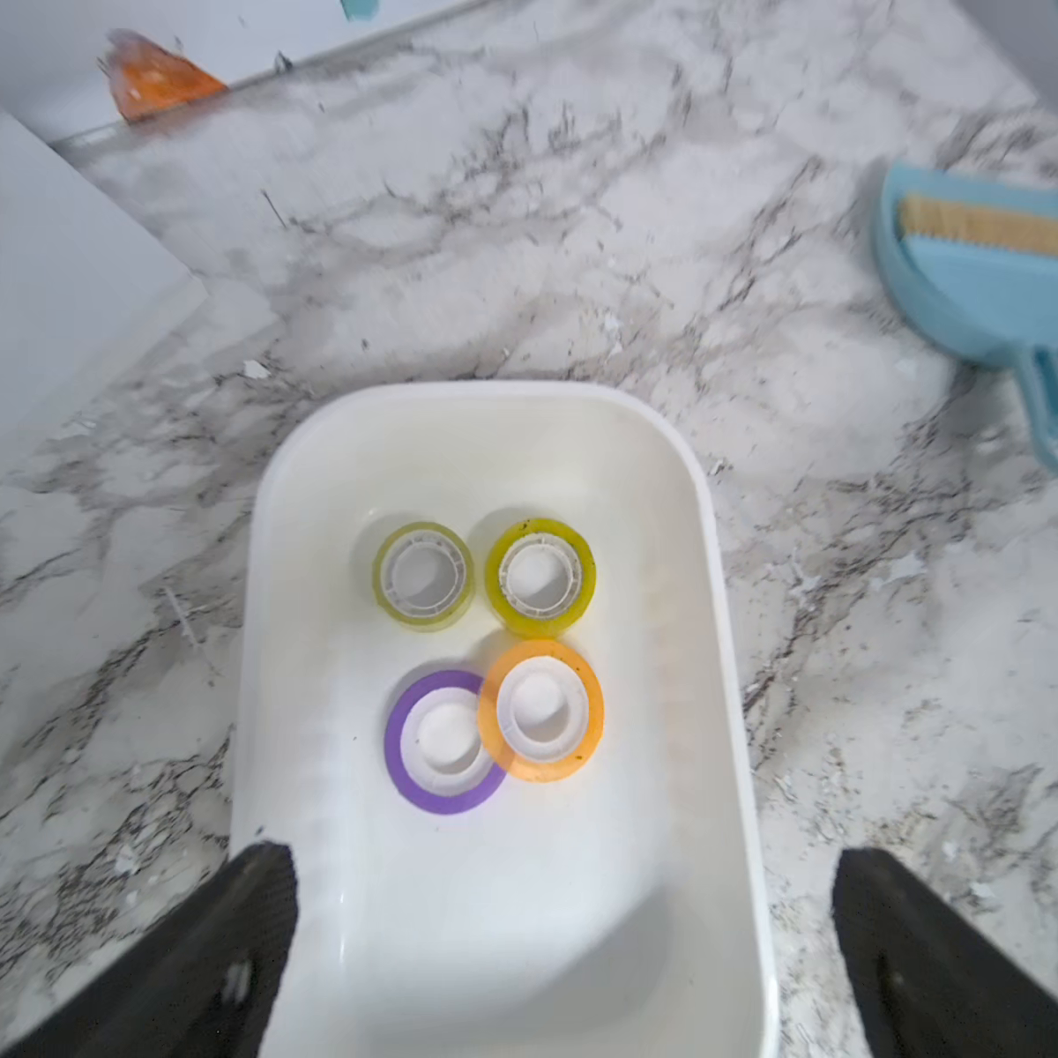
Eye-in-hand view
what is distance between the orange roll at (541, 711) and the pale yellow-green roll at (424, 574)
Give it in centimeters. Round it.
~7 centimeters

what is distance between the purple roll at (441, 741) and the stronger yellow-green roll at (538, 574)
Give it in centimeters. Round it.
~8 centimeters

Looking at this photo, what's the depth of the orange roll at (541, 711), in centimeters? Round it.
~25 centimeters

